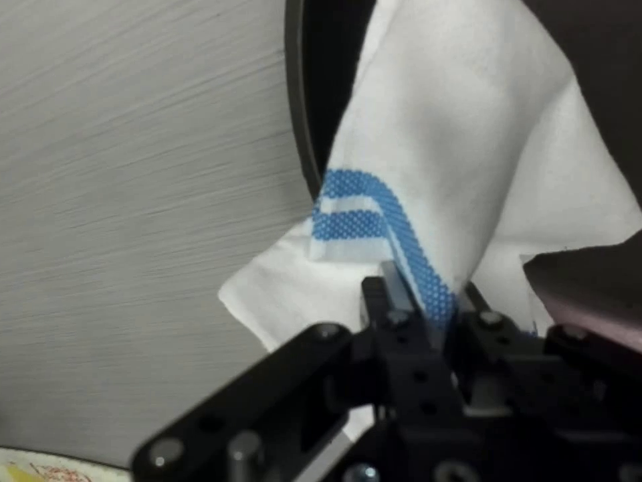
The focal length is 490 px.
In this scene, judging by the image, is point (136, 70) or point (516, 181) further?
point (136, 70)

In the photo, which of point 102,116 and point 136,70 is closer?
point 136,70

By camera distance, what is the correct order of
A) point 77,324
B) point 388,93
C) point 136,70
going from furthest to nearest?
point 77,324 > point 136,70 > point 388,93

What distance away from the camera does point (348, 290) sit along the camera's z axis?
0.168 meters

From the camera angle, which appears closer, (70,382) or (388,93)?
(388,93)

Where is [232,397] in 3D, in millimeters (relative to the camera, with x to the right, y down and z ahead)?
(-17, 31, 96)

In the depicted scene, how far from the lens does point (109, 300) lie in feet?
1.210

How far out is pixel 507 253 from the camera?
168 mm

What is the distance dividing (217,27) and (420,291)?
0.547 ft

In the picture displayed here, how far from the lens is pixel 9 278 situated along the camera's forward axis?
401 millimetres

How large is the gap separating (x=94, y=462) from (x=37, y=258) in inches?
10.42

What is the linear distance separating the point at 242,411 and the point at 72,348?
1.274 feet

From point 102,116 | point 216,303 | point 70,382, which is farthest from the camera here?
point 70,382

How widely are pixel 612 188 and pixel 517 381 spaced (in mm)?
87

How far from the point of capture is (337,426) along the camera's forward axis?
0.399 feet

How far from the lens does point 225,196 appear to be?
0.927ft

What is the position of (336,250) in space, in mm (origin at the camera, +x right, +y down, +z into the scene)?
(5, 3, 161)

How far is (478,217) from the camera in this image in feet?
0.482

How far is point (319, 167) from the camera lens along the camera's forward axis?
0.191 metres

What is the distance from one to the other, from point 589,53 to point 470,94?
0.262 feet

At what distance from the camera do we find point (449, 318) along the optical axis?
13.9 cm

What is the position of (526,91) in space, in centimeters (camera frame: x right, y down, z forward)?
(6.0, -4.4, 14.4)

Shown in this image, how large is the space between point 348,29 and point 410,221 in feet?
0.296
